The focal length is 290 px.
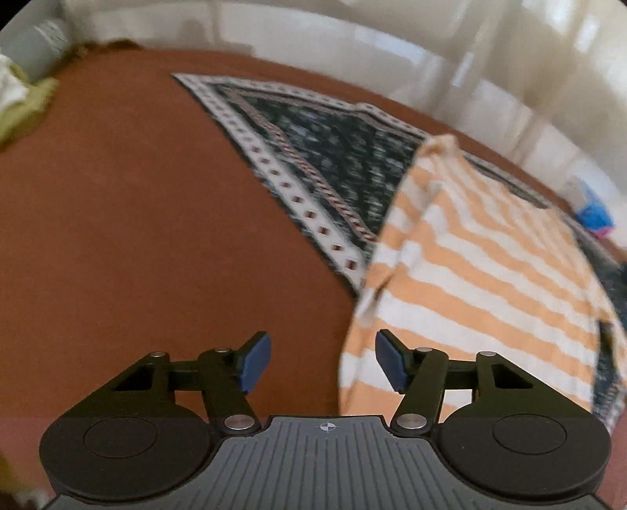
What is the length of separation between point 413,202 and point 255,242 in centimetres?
18.4

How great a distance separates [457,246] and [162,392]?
31.3 cm

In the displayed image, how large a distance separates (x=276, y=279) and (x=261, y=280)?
13 mm

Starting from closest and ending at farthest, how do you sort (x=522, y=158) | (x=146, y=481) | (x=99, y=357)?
(x=146, y=481)
(x=99, y=357)
(x=522, y=158)

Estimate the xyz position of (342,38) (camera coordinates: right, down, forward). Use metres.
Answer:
(0.029, -0.354, 0.353)

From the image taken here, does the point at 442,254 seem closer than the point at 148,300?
No

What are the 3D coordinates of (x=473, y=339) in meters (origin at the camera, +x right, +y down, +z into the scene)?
(0.145, 0.072, 0.251)

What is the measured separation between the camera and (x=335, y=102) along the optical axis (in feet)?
1.458

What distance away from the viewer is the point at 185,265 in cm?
23.5

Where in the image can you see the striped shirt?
(490, 283)

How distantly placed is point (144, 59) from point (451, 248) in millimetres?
698

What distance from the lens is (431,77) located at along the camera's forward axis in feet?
1.231

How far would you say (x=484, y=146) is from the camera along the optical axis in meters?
0.454

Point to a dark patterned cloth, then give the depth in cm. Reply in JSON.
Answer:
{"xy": [314, 149], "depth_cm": 35.5}

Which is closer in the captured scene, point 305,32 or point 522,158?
point 305,32

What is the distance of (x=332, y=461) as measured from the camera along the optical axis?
48mm

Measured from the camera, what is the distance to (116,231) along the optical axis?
23.3 centimetres

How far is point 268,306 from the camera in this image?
0.771ft

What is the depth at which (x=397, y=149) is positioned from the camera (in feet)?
1.337
